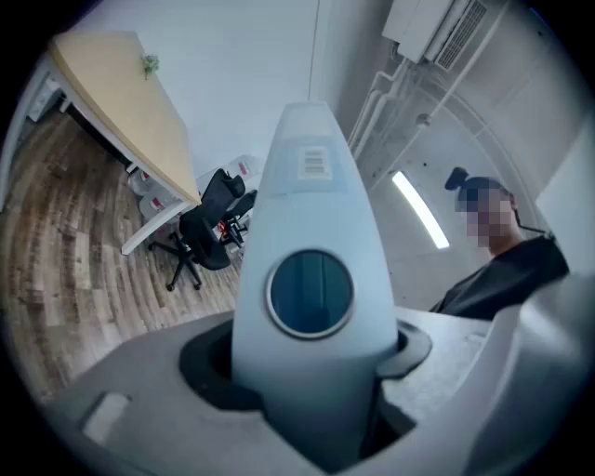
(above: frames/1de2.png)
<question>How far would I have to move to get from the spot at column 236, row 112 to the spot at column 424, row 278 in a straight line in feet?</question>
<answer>17.2 feet.</answer>
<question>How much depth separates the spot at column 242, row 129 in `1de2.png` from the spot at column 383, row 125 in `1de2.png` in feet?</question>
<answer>1.5 feet.</answer>
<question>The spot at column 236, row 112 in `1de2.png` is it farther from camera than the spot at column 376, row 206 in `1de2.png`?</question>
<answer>No.</answer>
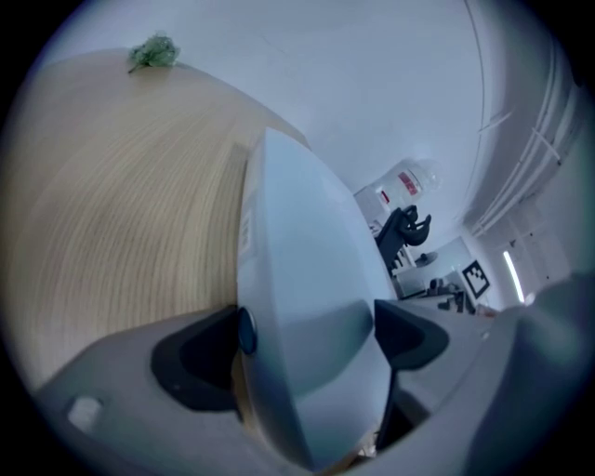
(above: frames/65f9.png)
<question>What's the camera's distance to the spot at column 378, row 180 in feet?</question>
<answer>3.6 feet.</answer>
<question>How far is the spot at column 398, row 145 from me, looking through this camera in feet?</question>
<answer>2.6 feet.</answer>
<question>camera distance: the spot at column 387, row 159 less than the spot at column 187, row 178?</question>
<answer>No.</answer>
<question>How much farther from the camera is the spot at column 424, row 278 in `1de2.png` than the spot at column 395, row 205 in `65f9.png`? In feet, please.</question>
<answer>6.7 feet.</answer>
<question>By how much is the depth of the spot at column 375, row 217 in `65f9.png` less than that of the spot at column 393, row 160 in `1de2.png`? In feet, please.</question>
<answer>4.8 feet.</answer>
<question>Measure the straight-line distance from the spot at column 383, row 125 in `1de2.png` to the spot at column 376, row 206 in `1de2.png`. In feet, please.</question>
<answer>8.3 feet.</answer>
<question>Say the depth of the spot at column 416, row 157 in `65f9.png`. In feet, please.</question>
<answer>3.0 feet.</answer>
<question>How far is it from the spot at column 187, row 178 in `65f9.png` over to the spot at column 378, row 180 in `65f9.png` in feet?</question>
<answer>4.3 feet.</answer>
